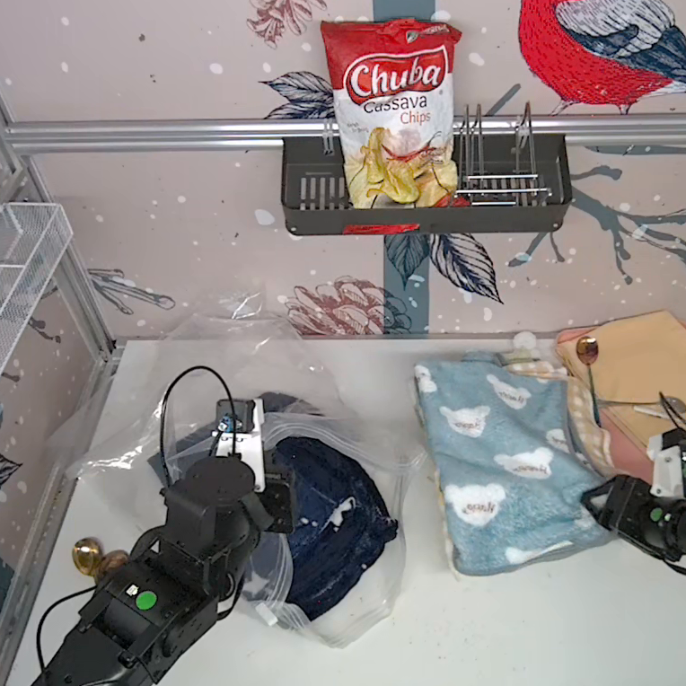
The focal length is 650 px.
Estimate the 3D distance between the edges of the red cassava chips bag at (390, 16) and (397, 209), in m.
0.24
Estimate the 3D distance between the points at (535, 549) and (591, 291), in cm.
59.4
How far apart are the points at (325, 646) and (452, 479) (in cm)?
27.1
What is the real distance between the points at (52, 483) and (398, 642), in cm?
64.3
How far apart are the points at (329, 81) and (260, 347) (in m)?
0.50
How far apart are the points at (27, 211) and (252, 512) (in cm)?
76.5
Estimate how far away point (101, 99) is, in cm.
92.1
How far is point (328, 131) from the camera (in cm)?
91.6
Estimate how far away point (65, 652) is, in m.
0.48
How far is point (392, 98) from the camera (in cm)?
83.2
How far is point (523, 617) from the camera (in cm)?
89.4
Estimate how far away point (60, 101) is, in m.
0.92
